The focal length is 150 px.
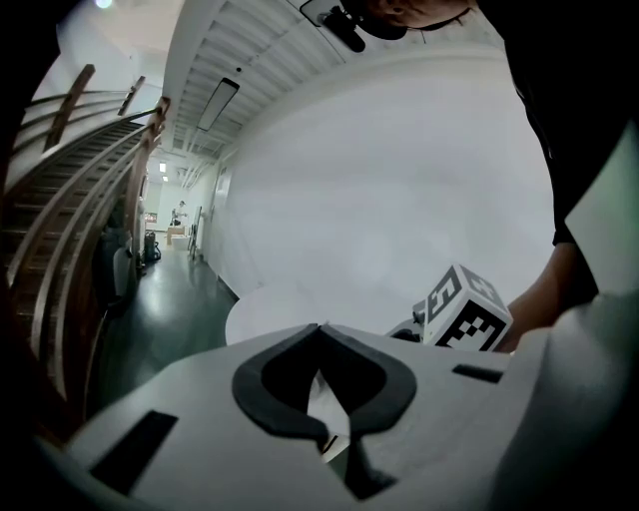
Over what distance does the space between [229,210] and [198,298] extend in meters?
1.234

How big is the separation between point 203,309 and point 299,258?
1.258m

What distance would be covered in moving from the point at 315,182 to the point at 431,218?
2.349 feet

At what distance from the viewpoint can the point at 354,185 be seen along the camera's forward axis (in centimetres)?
76.8

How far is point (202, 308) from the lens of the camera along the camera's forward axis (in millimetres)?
1318

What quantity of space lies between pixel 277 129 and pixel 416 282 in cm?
181.2

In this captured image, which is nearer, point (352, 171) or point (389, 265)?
point (389, 265)

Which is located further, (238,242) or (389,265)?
(238,242)

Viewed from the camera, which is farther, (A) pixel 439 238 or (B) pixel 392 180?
(B) pixel 392 180

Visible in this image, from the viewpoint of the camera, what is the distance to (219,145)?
249.5cm

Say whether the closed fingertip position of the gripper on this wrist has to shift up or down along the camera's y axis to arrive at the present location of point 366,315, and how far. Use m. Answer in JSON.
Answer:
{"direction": "down", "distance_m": 0.262}

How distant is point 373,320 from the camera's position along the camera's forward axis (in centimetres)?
67.5

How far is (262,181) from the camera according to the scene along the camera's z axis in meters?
1.368

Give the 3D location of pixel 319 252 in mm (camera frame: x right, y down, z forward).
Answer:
(17, -6, 895)

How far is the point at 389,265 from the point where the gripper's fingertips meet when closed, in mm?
629

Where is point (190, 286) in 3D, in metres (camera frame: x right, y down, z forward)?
(-1.719, 0.463, 1.661)

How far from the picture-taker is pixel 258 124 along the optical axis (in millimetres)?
1615

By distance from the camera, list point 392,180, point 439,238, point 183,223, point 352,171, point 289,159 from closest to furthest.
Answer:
point 439,238
point 392,180
point 352,171
point 289,159
point 183,223

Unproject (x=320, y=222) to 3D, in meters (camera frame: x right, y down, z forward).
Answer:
(0.023, -0.187, 0.898)

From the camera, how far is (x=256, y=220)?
4.540ft

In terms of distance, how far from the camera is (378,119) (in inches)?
26.21

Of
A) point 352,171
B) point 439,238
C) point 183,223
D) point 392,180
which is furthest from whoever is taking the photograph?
point 183,223

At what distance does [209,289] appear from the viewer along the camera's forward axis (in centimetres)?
173.1

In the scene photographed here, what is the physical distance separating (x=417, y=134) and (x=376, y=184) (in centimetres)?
34.6

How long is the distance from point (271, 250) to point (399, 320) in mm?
1019

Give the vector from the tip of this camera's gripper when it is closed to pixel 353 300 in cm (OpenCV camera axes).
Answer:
(18.2, 19.6, 63.7)

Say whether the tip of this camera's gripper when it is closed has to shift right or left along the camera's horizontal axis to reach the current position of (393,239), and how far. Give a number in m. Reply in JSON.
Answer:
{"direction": "right", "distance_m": 0.342}
